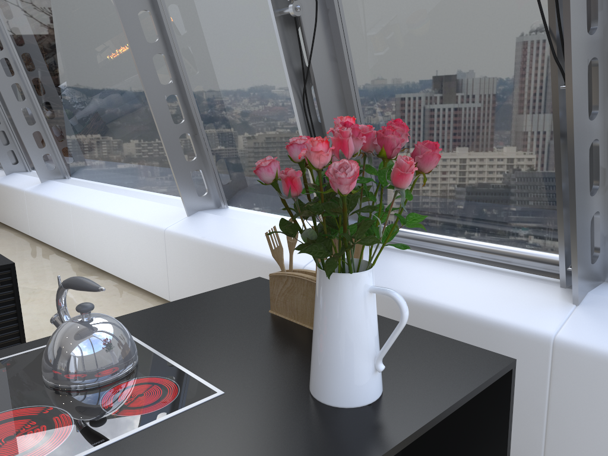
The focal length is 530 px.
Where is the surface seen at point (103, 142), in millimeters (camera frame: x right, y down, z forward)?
(-2092, -887, 5482)

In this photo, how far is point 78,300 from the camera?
437 cm

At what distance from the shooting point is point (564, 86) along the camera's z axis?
1.77 meters

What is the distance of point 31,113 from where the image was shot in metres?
6.69

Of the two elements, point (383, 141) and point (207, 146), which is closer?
point (383, 141)

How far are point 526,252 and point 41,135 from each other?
612 cm

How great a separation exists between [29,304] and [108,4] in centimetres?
250

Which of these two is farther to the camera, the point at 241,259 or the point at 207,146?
the point at 207,146

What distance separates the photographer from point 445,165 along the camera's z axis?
259 cm

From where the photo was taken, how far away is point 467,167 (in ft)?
8.22

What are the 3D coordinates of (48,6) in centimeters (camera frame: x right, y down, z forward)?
(-241, -209, 497)

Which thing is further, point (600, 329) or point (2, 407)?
point (600, 329)

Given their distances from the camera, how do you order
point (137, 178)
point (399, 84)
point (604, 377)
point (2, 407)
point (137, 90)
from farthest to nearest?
point (137, 178)
point (137, 90)
point (399, 84)
point (604, 377)
point (2, 407)

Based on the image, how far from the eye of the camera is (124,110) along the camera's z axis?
4.79 metres

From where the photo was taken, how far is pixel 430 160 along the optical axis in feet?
3.38

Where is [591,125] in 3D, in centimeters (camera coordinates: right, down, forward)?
(103, -37, 189)

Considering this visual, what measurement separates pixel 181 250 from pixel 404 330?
265 centimetres

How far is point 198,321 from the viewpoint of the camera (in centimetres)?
158

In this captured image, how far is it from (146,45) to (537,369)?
3188 mm

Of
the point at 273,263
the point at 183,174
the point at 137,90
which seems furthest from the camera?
the point at 137,90

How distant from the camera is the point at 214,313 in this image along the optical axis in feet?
5.40

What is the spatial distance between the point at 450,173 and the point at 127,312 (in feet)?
8.94

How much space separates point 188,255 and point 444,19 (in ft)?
7.78
